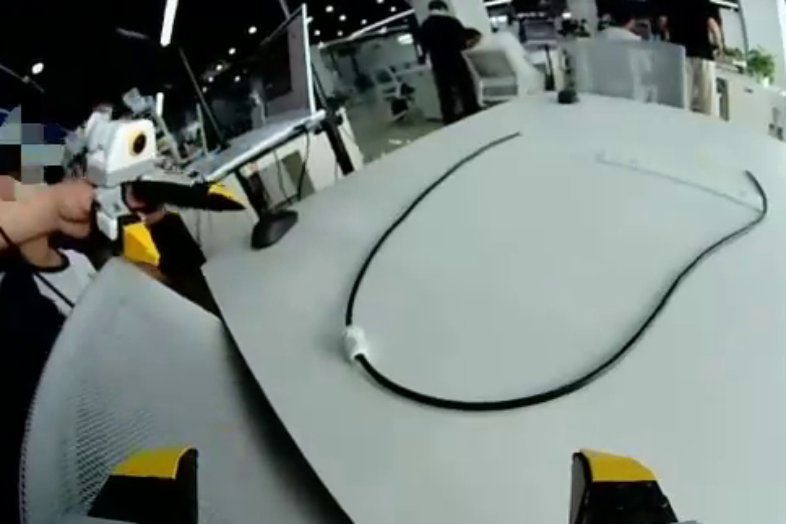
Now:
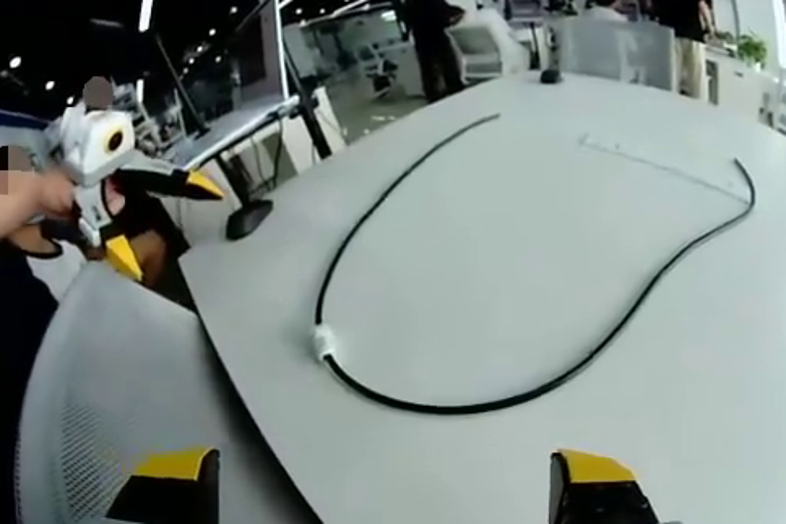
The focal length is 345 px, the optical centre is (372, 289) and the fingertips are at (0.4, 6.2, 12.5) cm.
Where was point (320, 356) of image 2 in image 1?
[351, 356]
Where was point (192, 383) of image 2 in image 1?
[214, 386]
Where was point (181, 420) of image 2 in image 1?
[199, 422]
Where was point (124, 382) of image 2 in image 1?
[143, 379]
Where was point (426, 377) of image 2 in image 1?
[454, 375]
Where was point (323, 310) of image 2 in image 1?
[354, 313]
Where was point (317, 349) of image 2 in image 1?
[348, 349]
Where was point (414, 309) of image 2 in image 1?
[443, 311]
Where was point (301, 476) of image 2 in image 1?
[329, 475]
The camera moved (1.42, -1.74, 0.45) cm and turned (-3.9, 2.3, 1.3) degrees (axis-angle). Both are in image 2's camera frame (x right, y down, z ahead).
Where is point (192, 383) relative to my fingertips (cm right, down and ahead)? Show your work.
Same point in image 1: (214, 386)
Lens distortion: too large to triangulate
Depth by eye ≈ 30.7 cm
Right of the camera ≈ -18.3 cm
Down from the camera ≈ 9.5 cm
From the fingertips = (right, down, depth) − fingertips = (-18.3, 9.5, 30.7) − (0.4, 6.2, 12.5) = (-18.7, 3.3, 18.2) cm
Would closing now pinch that exact spot? no
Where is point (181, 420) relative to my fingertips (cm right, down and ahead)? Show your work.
Same point in image 1: (199, 422)
Lens distortion: too large to triangulate
Depth by eye ≈ 25.2 cm
Right of the camera ≈ -16.7 cm
Down from the camera ≈ 11.4 cm
From the fingertips = (right, down, depth) − fingertips = (-16.7, 11.4, 25.2) − (0.4, 6.2, 12.5) = (-17.1, 5.2, 12.7) cm
Would closing now pinch that exact spot? no
